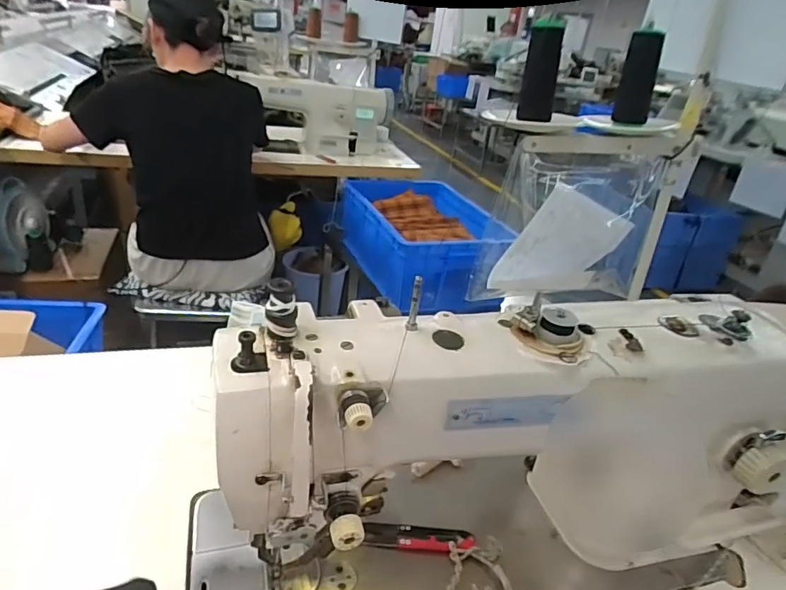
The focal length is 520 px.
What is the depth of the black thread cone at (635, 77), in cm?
67.0
